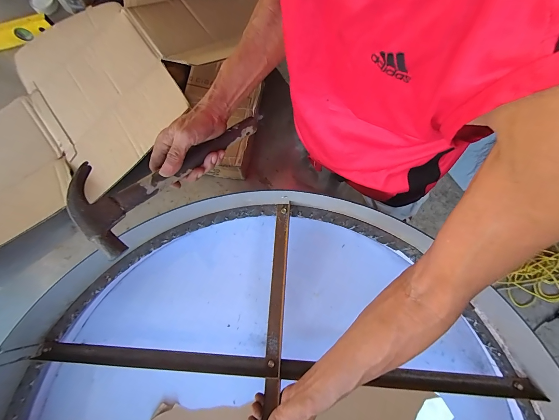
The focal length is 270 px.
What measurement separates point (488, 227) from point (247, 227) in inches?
17.76

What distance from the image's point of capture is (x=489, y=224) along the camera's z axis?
202 millimetres

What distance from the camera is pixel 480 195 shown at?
7.91 inches

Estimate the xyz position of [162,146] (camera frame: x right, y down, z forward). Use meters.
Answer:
(-0.167, -0.091, 0.381)

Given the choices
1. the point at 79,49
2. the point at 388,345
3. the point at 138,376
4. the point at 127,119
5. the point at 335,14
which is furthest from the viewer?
the point at 79,49

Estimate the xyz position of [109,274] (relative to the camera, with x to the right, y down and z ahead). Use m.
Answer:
(-0.317, 0.121, 0.496)

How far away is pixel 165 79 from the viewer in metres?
0.61

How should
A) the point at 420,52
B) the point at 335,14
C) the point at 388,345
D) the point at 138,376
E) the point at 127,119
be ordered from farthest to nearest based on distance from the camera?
the point at 127,119 → the point at 138,376 → the point at 388,345 → the point at 335,14 → the point at 420,52

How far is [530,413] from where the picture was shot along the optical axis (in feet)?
1.41

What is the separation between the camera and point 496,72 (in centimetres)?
14.9

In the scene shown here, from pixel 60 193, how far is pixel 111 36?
41.0 cm

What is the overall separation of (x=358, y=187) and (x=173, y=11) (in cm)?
66.1

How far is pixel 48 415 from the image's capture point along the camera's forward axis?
50.5cm

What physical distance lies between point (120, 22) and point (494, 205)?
2.851 feet

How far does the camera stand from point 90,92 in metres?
0.65

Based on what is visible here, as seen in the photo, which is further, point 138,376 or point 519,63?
point 138,376

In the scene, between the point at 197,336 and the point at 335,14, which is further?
the point at 197,336

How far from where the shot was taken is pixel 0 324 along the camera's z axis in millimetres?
544

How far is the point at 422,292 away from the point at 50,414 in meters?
0.70

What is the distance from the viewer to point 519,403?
438 mm

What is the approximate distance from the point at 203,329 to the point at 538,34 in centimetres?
60.7

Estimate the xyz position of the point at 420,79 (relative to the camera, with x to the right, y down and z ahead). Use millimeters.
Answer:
(105, -96, 197)
